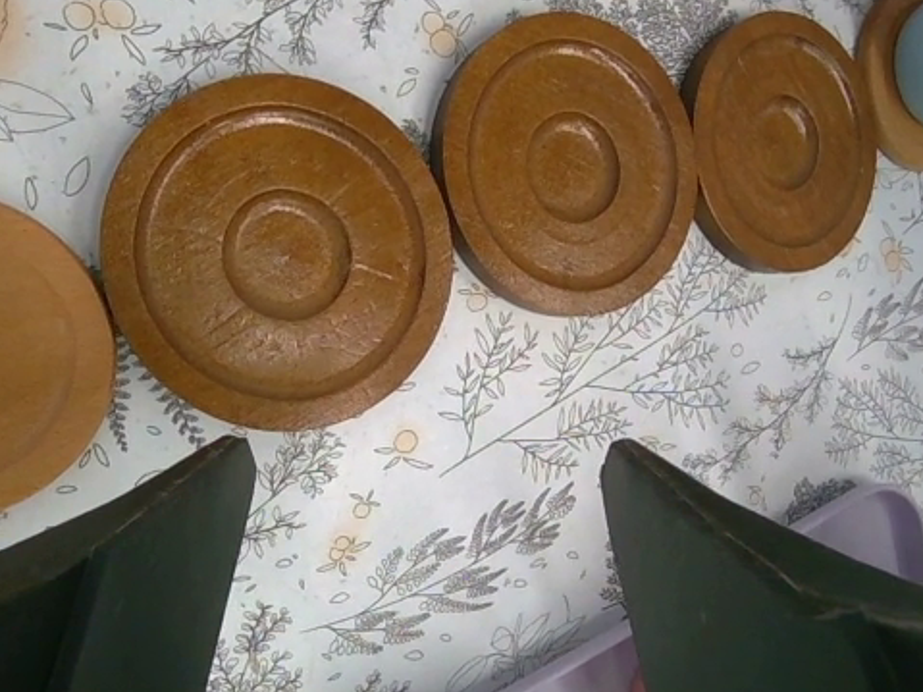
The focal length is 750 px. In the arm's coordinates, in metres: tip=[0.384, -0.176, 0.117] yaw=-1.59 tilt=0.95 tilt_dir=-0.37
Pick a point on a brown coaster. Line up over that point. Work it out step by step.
Brown coaster: at (278, 241)
Spot straight below the gripper: (300, 416)
Offset right in the picture ≈ -0.006 m
Offset up in the picture ≈ 0.054 m
Picture right, in the arm's axes = (cos(yaw), sin(yaw)) = (cos(-1.59), sin(-1.59)) = (-0.019, -1.000)
Picture up, in the arm's axes = (-sin(yaw), cos(yaw)) = (1.000, -0.019)
Move = offset right × picture right + offset up × picture up = -0.006 × (-0.019, -1.000) + 0.054 × (1.000, -0.019) = (0.054, 0.005) m
Goal = tip + move = (0.384, -0.176) + (0.054, 0.005) = (0.438, -0.171) m
Distance to move = √(0.054² + 0.005²) = 0.054 m
Lined up already (within 0.02 m)? 0.054 ≥ 0.02, so no
